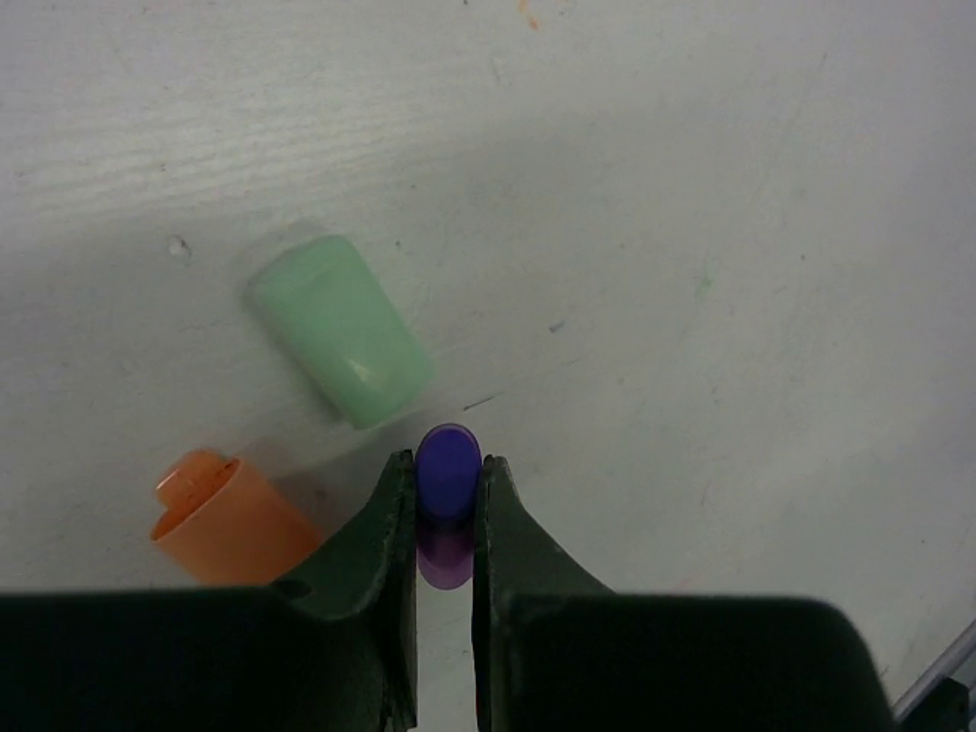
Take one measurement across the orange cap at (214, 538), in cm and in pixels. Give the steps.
True size ≈ 2.4 cm
Edge pixels: (184, 570), (268, 482)
Apparent size = sqrt((268 - 184)^2 + (570 - 482)^2) = 122 px
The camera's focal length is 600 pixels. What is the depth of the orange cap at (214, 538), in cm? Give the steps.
Distance from the camera = focal length * true size / apparent size = 600 * 2.4 / 122 = 11.8 cm
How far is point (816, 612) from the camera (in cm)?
3.4
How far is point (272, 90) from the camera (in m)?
0.128
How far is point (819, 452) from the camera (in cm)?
25.6
